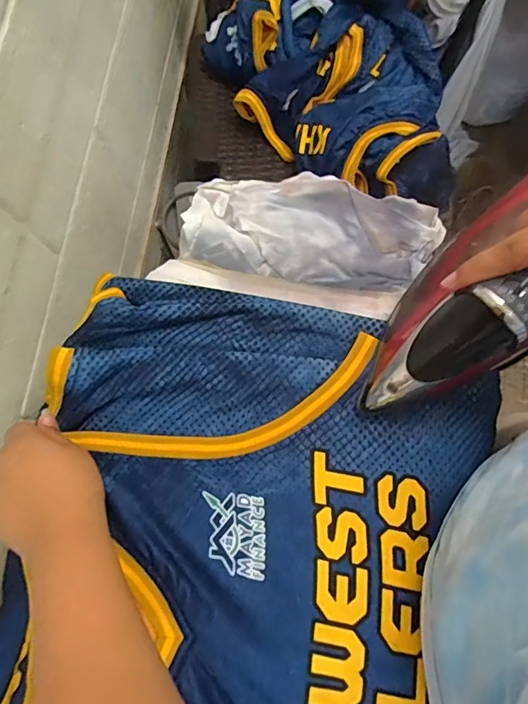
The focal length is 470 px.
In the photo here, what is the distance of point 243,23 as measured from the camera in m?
0.79

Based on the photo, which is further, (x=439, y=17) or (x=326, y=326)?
(x=439, y=17)

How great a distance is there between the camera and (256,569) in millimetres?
380

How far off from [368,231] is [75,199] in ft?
1.29

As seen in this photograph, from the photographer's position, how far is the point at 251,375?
0.41m

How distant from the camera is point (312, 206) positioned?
0.51 m

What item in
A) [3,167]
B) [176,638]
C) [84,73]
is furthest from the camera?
[84,73]

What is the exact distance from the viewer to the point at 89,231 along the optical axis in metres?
0.69

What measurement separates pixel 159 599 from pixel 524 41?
1366 mm

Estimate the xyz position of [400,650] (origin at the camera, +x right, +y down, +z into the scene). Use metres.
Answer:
(0.106, 0.232, 0.369)

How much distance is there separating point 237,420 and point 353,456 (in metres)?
0.10

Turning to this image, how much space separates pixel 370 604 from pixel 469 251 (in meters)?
0.29

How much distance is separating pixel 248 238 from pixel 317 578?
0.34 metres

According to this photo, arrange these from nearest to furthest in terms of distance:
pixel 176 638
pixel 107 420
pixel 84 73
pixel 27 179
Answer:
pixel 176 638
pixel 107 420
pixel 27 179
pixel 84 73

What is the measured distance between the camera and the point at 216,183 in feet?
1.72

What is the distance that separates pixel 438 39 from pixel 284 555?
98.0 cm

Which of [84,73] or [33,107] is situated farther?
[84,73]

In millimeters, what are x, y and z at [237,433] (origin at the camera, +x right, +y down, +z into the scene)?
(-23, 70, 406)

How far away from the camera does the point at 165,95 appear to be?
3.048 ft

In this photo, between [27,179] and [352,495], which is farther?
[27,179]

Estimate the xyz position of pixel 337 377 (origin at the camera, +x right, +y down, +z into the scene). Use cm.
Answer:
(6.4, 2.2, 40.8)

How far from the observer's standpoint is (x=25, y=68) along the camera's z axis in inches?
19.46

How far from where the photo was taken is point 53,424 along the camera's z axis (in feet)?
1.33
